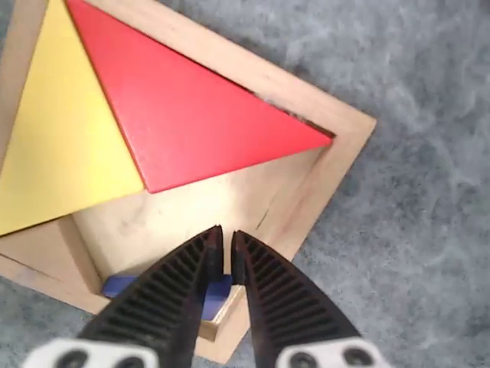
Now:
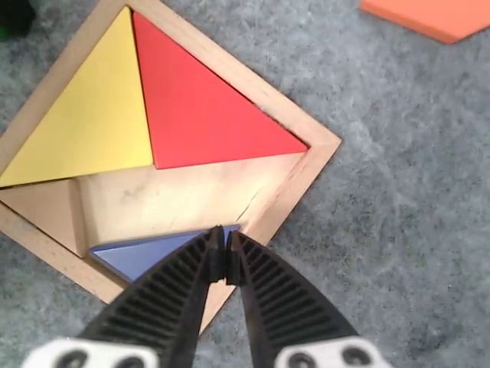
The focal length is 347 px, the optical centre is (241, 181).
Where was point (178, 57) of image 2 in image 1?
[141, 48]
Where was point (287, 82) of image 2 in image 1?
[294, 49]
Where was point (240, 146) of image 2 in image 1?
[245, 151]
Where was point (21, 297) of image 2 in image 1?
[53, 328]
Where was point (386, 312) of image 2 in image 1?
[440, 297]
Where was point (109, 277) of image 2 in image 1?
hidden
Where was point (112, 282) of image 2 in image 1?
hidden
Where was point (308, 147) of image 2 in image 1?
[332, 137]
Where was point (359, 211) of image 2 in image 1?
[404, 194]
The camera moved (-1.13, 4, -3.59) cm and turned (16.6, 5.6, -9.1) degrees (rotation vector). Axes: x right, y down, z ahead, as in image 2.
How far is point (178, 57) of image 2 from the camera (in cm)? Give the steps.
Match in image 1: (141, 48)
Lens distortion: small
With the camera's turn undone = (141, 48) rotated by (-16.6, -5.6, 9.1) degrees = (126, 136)
Disparity in y = 136 - 57 = 79 px
Pixels from centre = 136 - 181 = -45 px
Depth = (focal length × move down - pixels from centre × move ahead) / disparity = (347 × 4 - (-45) × (-3.59)) / 79 = (1388 - 161.55) / 79 = 1226.45 / 79 = 15.5 cm
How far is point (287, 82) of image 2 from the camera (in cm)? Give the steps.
Match in image 1: (294, 49)
Lens distortion: small
With the camera's turn undone = (294, 49) rotated by (-16.6, -5.6, 9.1) degrees = (269, 162)
Disparity in y = 162 - 82 = 80 px
Pixels from centre = 162 - 181 = -19 px
Depth = (focal length × move down - pixels from centre × move ahead) / disparity = (347 × 4 - (-19) × (-3.59)) / 80 = (1388 - 68.21) / 80 = 1319.79 / 80 = 16.5 cm
